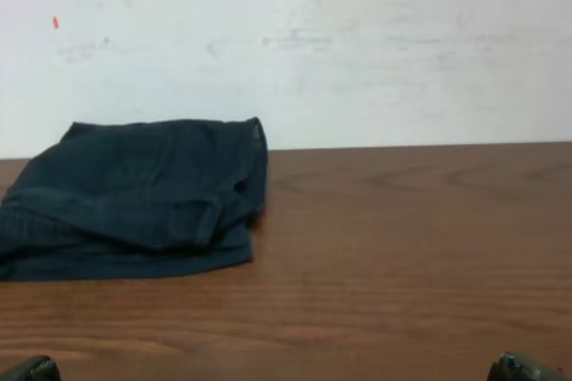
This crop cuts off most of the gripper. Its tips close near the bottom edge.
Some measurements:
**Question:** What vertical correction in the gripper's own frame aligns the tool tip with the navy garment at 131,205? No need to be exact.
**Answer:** down by 9 cm

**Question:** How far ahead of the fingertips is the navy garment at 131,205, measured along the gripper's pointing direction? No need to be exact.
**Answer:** 28 cm

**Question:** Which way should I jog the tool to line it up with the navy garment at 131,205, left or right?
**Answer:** left

